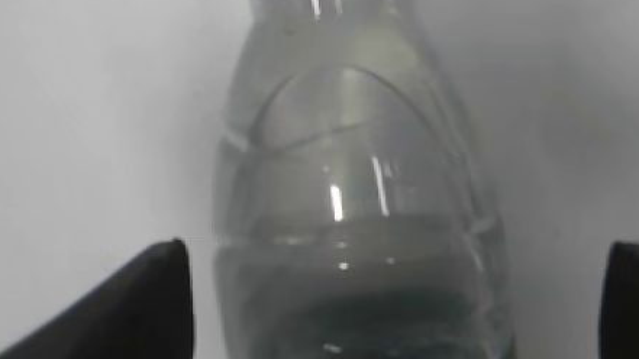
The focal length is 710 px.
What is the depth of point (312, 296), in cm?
13.1
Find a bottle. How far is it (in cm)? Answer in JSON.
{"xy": [360, 267], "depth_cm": 13.0}
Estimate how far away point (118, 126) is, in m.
0.171
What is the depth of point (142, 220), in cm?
17.7
